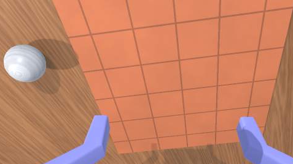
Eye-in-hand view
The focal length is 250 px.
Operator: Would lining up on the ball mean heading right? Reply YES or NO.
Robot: NO.
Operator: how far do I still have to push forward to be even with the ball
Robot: 0.117 metres.
